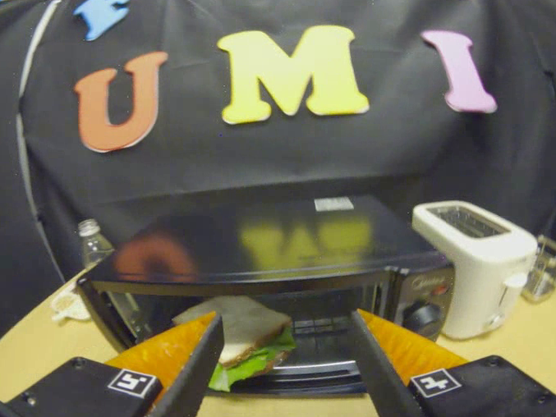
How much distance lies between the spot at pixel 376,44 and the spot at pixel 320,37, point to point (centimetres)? Best guess: 14.7cm.
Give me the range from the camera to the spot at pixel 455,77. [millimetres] It's 501mm away.
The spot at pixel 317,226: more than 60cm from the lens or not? No
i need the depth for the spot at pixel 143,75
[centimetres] The camera is 57.6cm from the spot at pixel 143,75.
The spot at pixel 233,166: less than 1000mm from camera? Yes
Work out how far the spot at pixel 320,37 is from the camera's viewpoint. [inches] Roughly 21.3in from the viewpoint.
